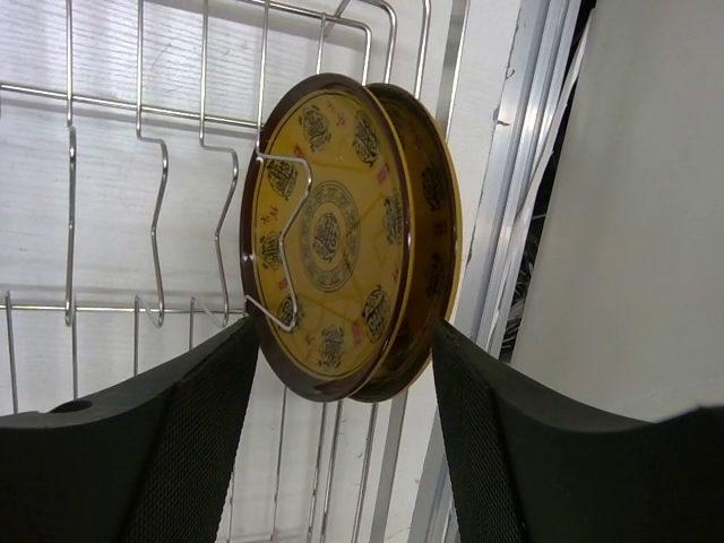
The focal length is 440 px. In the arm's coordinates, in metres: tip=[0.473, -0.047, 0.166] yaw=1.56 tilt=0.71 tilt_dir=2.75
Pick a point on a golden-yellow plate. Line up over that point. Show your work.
Golden-yellow plate: at (339, 238)
Where the gripper would land: (296, 267)
Error right in the picture ≈ 0.017 m
Error up in the picture ≈ 0.019 m
Picture right, in the arm's axes = (cos(yaw), sin(yaw)) = (cos(1.56), sin(1.56)) = (0.011, 1.000)
Picture up, in the arm's axes = (-sin(yaw), cos(yaw)) = (-1.000, 0.011)
Move = error right * picture right + error up * picture up = 0.017 * (0.011, 1.000) + 0.019 * (-1.000, 0.011) = (-0.019, 0.017) m
New position = tip + move = (0.473, -0.047) + (-0.019, 0.017) = (0.454, -0.030) m
Length of the move = sqrt((-0.019)^2 + 0.017^2) = 0.025 m
Lined up before moving (within 0.02 m)? 0.025 >= 0.02, so no
